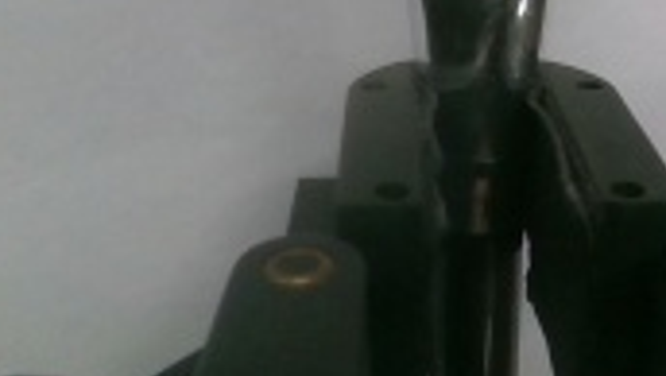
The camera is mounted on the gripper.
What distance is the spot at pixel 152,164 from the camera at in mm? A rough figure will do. 138 mm
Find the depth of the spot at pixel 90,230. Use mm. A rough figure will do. 137 mm
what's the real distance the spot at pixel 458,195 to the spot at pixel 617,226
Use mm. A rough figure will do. 19 mm
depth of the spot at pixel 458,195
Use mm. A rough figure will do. 87 mm
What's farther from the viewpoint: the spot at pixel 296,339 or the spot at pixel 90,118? the spot at pixel 90,118
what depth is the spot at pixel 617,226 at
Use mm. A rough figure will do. 72 mm
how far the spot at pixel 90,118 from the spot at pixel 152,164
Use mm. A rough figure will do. 12 mm
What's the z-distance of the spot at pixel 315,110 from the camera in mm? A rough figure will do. 140 mm
